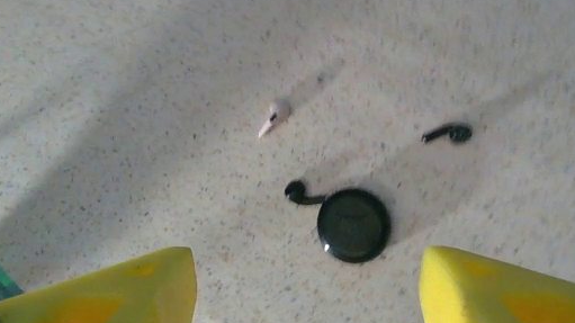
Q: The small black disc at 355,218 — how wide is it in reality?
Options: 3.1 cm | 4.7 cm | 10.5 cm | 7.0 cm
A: 4.7 cm
